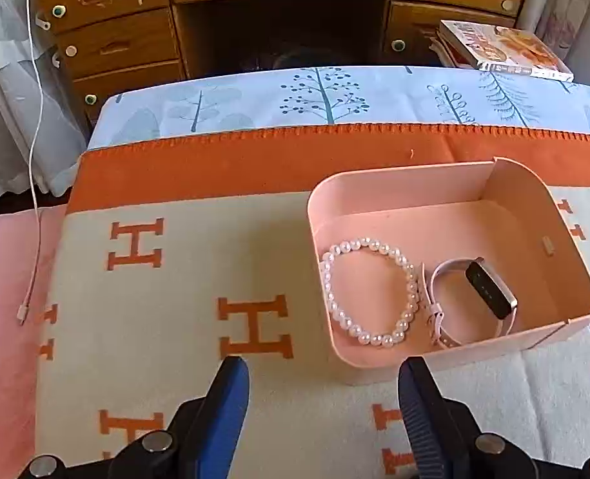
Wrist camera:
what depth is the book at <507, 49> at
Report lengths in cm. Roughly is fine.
The book at <507, 49> sits 63 centimetres from the camera.
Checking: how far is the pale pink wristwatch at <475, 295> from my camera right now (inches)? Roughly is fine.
The estimated depth of the pale pink wristwatch at <475, 295> from the camera is 10 inches.
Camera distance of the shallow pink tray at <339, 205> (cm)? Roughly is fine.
Seen from the camera, the shallow pink tray at <339, 205> lies at a depth of 28 centimetres.
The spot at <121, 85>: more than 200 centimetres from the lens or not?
no
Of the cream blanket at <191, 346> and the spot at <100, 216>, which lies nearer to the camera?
Of the cream blanket at <191, 346> and the spot at <100, 216>, the camera is closer to the cream blanket at <191, 346>.
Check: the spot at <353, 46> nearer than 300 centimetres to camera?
yes
